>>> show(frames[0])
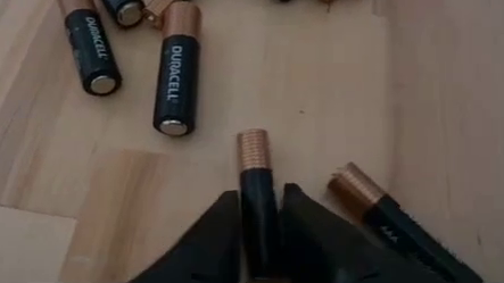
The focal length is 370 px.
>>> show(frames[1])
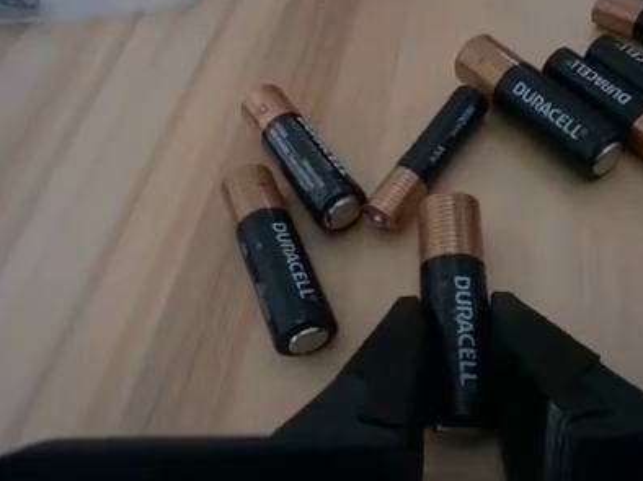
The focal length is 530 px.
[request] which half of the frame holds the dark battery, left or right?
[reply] right
